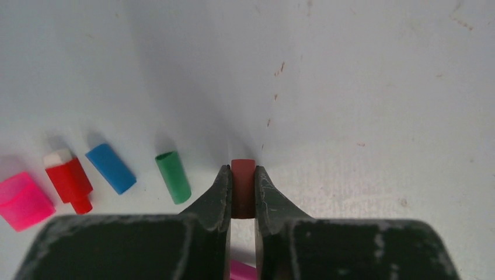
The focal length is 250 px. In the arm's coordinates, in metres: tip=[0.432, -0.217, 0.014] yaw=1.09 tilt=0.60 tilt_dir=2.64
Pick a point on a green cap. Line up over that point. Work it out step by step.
Green cap: pixel (167, 160)
Going straight down, the gripper lands at: (245, 168)
Offset right in the image ~ -0.044 m
Offset up in the image ~ 0.009 m
Image right, in the arm's axes = (cos(yaw), sin(yaw)) = (cos(1.09), sin(1.09)) = (0.462, 0.887)
Image up, in the arm's axes = (-sin(yaw), cos(yaw)) = (-0.887, 0.462)
Move = offset right * image right + offset up * image up = -0.044 * (0.462, 0.887) + 0.009 * (-0.887, 0.462) = (-0.028, -0.035) m
Target = tip + move = (0.432, -0.217) + (-0.028, -0.035) = (0.404, -0.252) m
Distance to move = sqrt((-0.028)**2 + (-0.035)**2) = 0.045 m
Lined up to begin with (within 0.02 m)? 0.045 >= 0.02, so no
